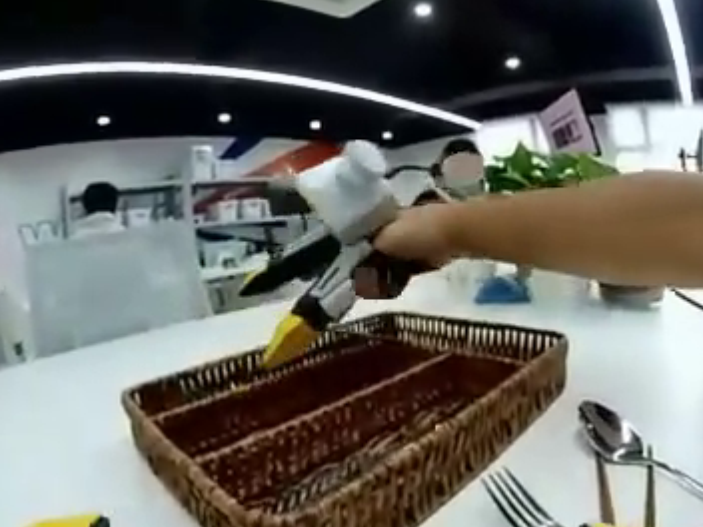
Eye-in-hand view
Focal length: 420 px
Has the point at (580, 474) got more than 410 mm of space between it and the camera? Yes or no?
no
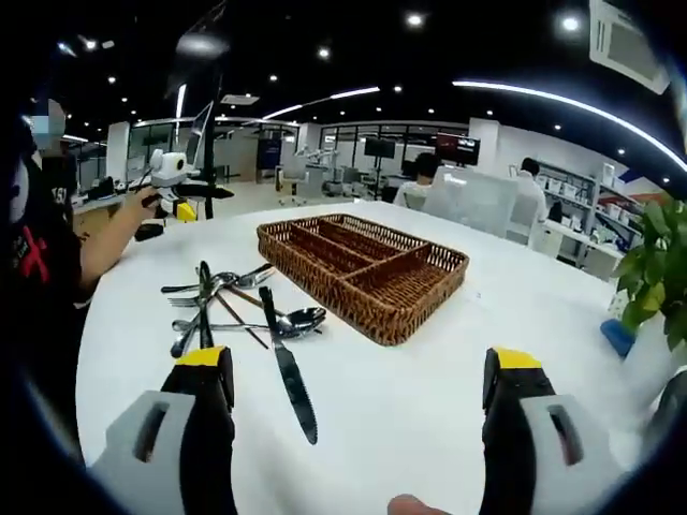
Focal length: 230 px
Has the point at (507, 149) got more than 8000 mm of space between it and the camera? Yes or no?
no
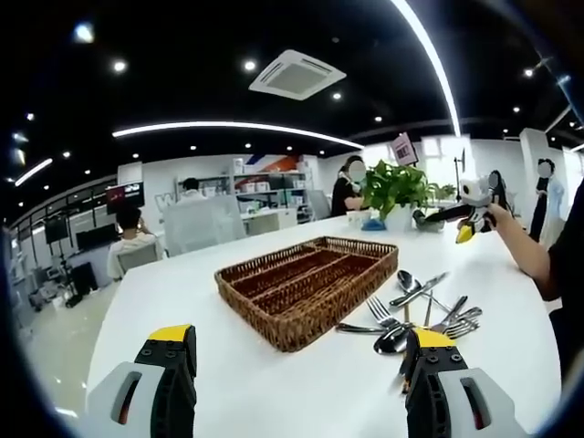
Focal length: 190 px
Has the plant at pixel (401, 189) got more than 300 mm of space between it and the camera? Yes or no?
yes
